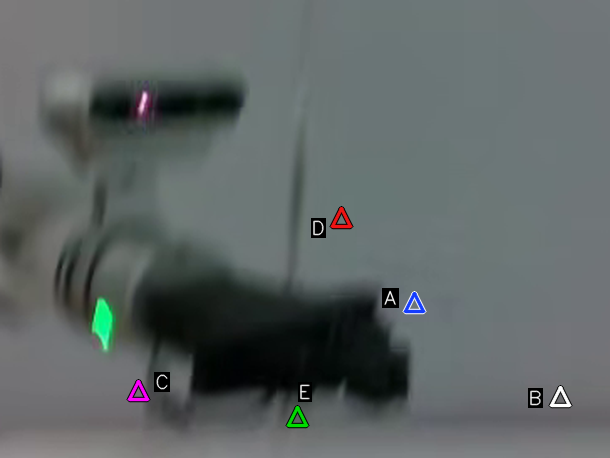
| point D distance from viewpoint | 73.8 centimeters |
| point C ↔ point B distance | 32.9 centimeters |
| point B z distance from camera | 80.4 centimeters |
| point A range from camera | 76.8 centimeters |
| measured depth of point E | 80.0 centimeters |
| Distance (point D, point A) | 9.1 centimeters |
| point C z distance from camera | 78.1 centimeters |
